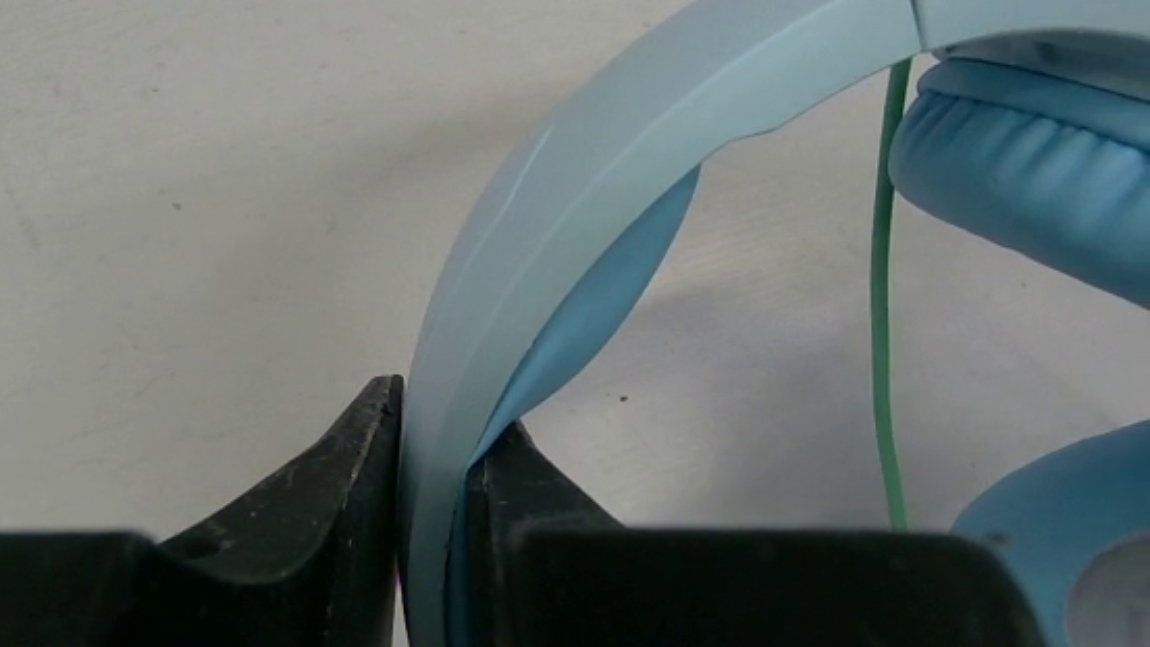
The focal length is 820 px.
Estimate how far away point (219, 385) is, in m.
0.307
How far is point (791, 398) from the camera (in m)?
0.295
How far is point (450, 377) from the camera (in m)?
0.101
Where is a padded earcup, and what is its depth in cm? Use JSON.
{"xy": [1022, 157], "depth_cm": 11.1}
